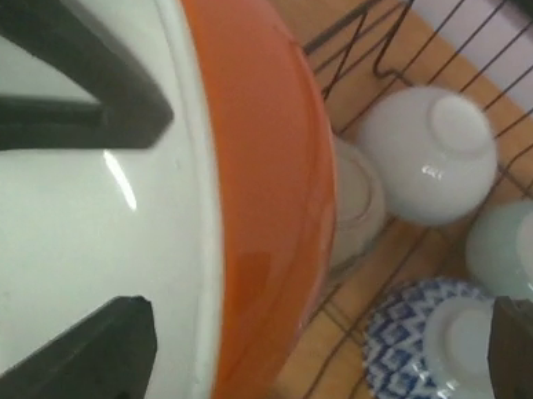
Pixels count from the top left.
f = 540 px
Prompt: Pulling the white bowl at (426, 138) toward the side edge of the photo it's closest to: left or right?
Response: right

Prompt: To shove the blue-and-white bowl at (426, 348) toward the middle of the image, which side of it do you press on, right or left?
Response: right

